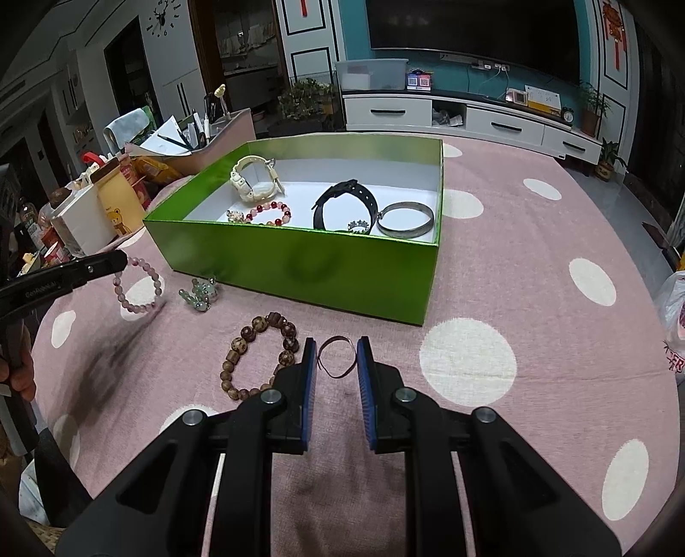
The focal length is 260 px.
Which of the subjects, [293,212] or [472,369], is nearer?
[472,369]

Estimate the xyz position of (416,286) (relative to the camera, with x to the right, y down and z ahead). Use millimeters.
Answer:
(46, 5, 153)

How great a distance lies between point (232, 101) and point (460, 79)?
2.402 m

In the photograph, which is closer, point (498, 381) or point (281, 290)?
point (498, 381)

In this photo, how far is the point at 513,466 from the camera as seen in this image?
0.150 feet

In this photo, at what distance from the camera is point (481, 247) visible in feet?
0.755

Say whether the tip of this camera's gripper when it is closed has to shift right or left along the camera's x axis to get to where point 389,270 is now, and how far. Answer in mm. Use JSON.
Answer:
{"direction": "right", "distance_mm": 28}

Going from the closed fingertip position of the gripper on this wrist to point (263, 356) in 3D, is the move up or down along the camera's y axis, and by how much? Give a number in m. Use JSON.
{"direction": "down", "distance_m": 0.020}

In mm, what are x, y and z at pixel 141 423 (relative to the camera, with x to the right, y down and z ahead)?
(-156, 115, 139)

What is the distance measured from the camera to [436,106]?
1.445 m

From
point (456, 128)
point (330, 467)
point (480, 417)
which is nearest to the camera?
point (480, 417)

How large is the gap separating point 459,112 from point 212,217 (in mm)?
1846

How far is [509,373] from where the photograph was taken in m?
0.143

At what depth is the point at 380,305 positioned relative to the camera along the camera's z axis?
0.178 meters

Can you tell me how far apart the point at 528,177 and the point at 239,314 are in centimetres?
46.5

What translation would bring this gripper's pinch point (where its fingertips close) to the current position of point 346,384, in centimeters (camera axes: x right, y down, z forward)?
(0.4, 3.2, 3.0)

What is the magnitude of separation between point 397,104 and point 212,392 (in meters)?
1.835

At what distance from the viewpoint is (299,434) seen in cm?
6.6

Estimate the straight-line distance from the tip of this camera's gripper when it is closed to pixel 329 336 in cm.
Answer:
5.7

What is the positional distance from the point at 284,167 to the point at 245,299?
221mm

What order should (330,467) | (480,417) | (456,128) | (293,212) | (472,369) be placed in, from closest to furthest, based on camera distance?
(480,417) < (330,467) < (472,369) < (293,212) < (456,128)

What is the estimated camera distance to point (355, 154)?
1.003ft

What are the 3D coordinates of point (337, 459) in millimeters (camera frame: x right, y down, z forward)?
(-1, 104, 125)

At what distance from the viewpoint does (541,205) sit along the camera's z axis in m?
0.275

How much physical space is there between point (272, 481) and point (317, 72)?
2.286m

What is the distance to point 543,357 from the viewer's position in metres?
0.144
